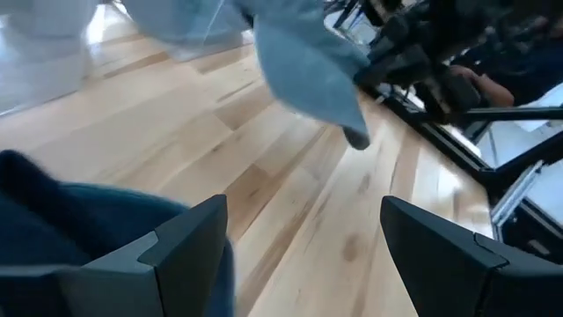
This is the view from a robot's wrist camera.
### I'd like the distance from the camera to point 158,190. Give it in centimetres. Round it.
It's about 26cm away.

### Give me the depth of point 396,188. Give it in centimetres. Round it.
The camera is 45cm from point 396,188.

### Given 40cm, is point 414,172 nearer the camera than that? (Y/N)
N.

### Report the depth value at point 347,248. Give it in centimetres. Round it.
Its depth is about 33cm.

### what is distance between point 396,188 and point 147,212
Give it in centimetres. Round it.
It comes to 38cm.

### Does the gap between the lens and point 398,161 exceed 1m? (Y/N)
N.

